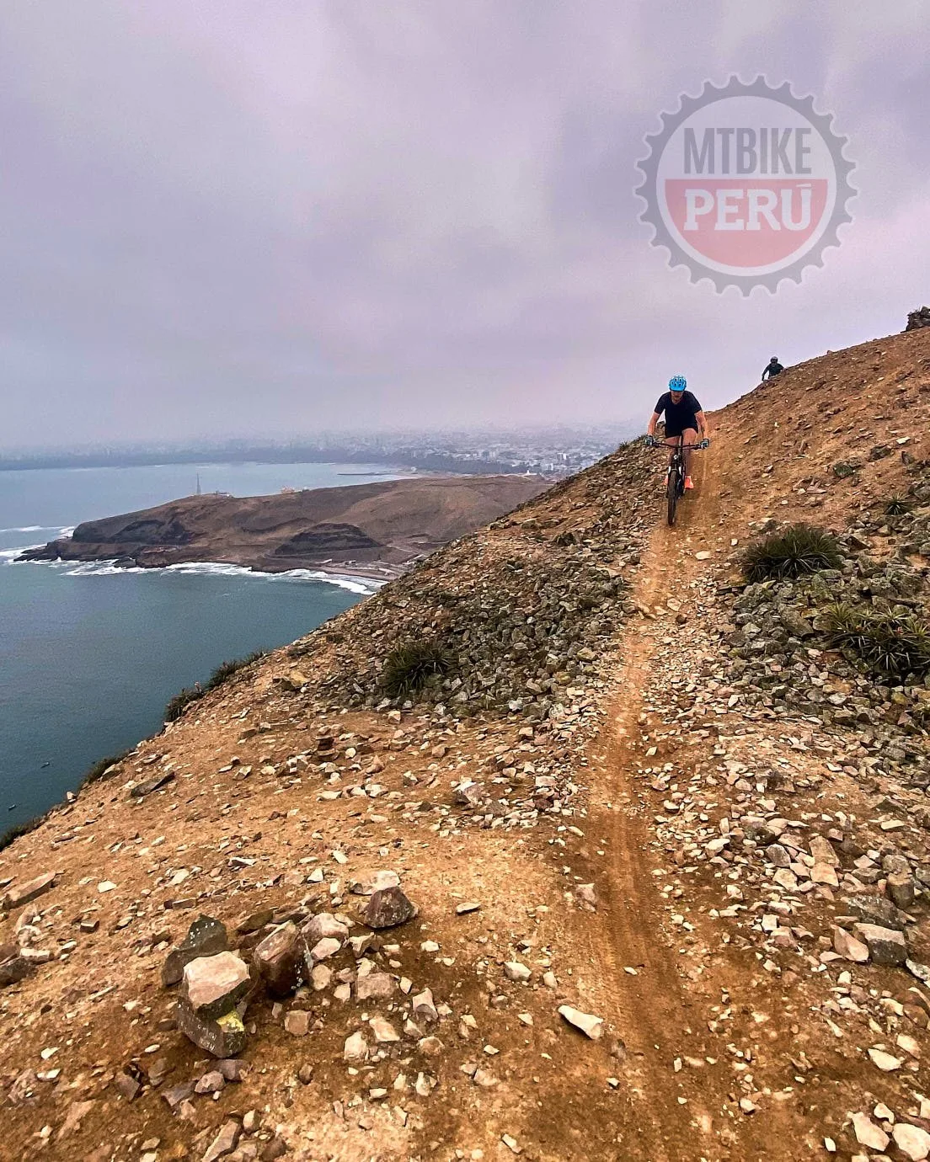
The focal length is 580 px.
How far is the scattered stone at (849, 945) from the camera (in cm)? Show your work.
Endpoints: (833, 933), (869, 960)
Actual span ≈ 34.9 cm
Apparent span = √((869 - 833)² + (960 - 933)²) = 45 px
Distance = focal length × actual span / apparent span = 580 × 34.9 / 45 = 449.8 cm
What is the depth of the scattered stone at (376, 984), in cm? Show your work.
Endpoints: (355, 986), (397, 986)
Actual span ≈ 32.4 cm
Apparent span = 397 - 355 = 42 px
Distance = focal length × actual span / apparent span = 580 × 32.4 / 42 = 447.4 cm
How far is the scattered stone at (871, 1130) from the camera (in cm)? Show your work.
Endpoints: (850, 1117), (885, 1149)
Actual span ≈ 27.7 cm
Apparent span = √((885 - 850)² + (1149 - 1117)²) = 47 px
Distance = focal length × actual span / apparent span = 580 × 27.7 / 47 = 341.8 cm
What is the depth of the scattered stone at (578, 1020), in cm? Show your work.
Endpoints: (557, 1009), (604, 1033)
Actual span ≈ 38.2 cm
Apparent span = √((604 - 557)² + (1033 - 1009)²) = 53 px
Distance = focal length × actual span / apparent span = 580 × 38.2 / 53 = 418.0 cm
